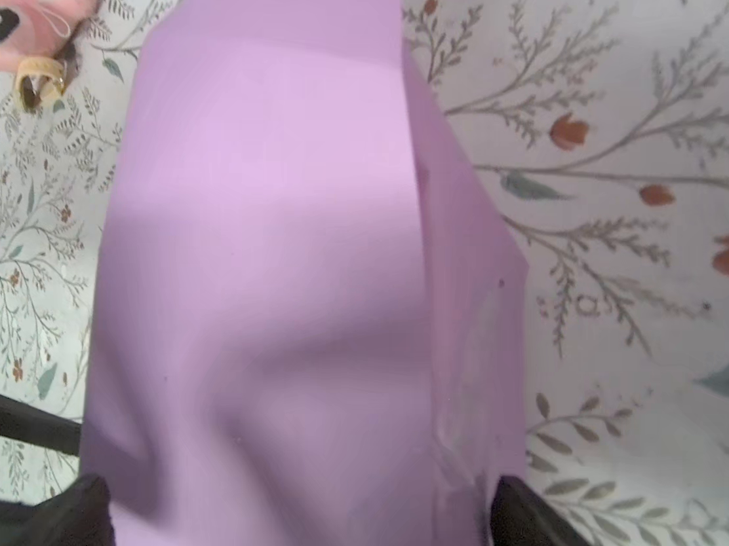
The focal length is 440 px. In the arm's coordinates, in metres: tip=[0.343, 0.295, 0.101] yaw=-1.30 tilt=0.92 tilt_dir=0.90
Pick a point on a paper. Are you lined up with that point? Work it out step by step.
Paper: at (274, 210)
Going straight down, the gripper lands at: (301, 499)
Gap right in the image ≈ 0.003 m
Gap up in the image ≈ 0.058 m
Image right, in the arm's axes = (cos(yaw), sin(yaw)) = (cos(-1.30), sin(-1.30)) = (0.267, -0.964)
Image up, in the arm's axes = (-sin(yaw), cos(yaw)) = (0.964, 0.267)
Move = gap right · image right + gap up · image up = 0.003 · (0.267, -0.964) + 0.058 · (0.964, 0.267) = (0.057, 0.013) m
Target = tip + move = (0.343, 0.295) + (0.057, 0.013) = (0.400, 0.308) m
Distance to move = √(0.057² + 0.013²) = 0.058 m
Lined up (within 0.02 m)? 0.058 ≥ 0.02, so no
